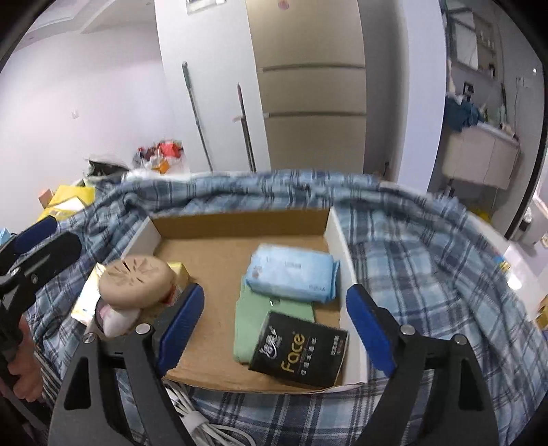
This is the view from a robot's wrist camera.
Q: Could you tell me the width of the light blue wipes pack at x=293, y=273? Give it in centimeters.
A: approx. 4.7 centimeters
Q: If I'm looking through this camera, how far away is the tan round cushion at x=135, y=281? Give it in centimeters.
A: approx. 15.3 centimeters
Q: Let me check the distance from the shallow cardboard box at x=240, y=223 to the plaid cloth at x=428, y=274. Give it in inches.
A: approx. 9.2 inches
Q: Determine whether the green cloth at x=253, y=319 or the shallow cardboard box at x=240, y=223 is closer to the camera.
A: the green cloth
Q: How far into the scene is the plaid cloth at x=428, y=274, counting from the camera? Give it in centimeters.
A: approx. 18.7 centimeters
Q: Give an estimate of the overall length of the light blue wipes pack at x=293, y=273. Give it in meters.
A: approx. 0.081 meters
